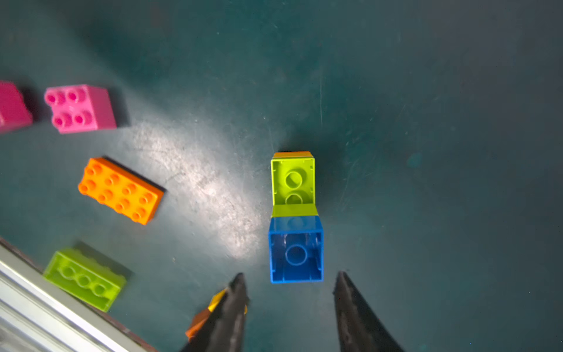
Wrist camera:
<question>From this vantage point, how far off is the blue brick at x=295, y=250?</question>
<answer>12.6 centimeters from the camera.</answer>
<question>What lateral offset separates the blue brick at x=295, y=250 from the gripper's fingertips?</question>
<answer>Maybe 0.4 centimeters right.</answer>
